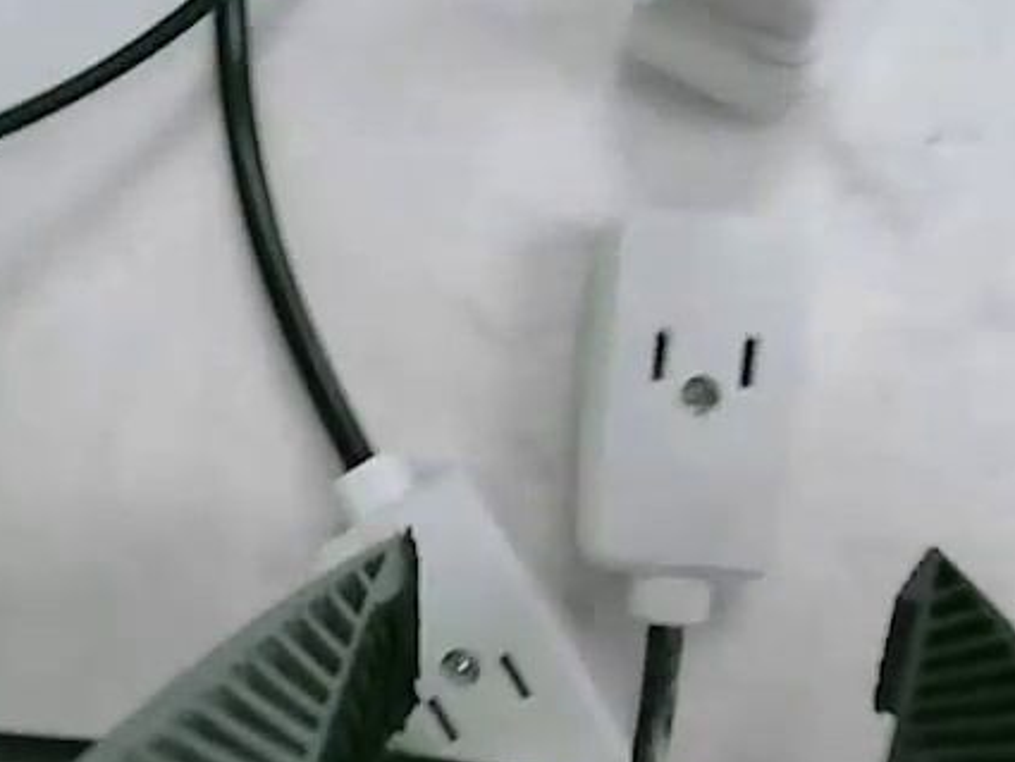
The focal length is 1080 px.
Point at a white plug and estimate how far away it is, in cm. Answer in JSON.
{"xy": [696, 328], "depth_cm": 14.2}
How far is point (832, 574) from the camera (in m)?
0.147
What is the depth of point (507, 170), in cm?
14.1
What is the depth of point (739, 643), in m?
0.149
